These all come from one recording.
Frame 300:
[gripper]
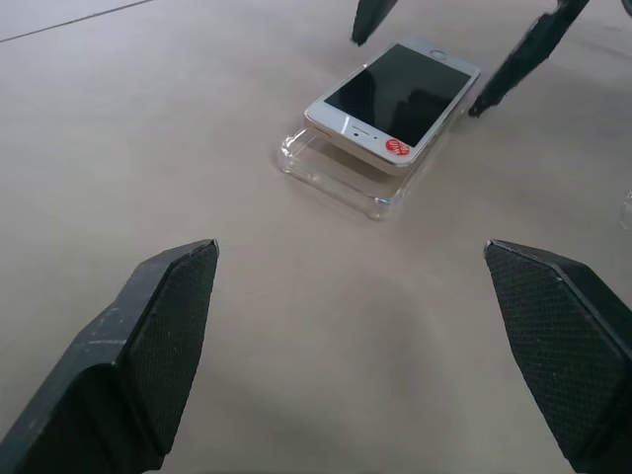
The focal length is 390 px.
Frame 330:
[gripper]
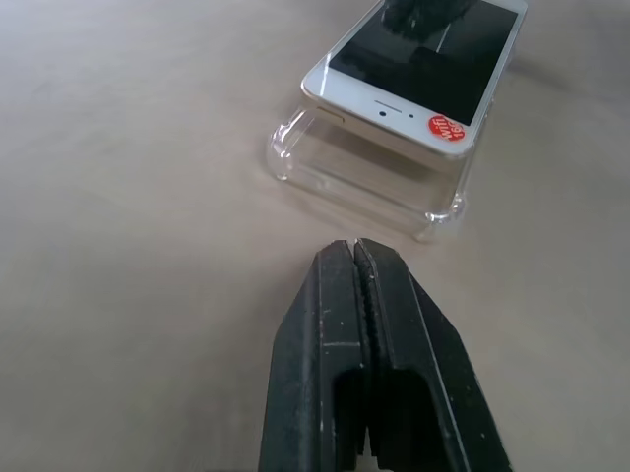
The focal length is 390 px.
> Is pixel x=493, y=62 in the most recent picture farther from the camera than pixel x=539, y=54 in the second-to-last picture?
Nope
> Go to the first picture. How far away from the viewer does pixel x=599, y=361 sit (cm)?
6.1 centimeters
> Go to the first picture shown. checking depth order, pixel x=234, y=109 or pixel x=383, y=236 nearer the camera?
Pixel x=383, y=236
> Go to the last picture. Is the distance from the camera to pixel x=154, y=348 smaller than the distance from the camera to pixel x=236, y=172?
Yep
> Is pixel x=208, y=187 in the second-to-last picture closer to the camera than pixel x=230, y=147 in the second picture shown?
Nope
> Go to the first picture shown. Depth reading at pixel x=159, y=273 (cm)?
7.2 centimeters
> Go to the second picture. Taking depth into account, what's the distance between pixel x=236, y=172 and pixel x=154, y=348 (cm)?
5.5 centimeters
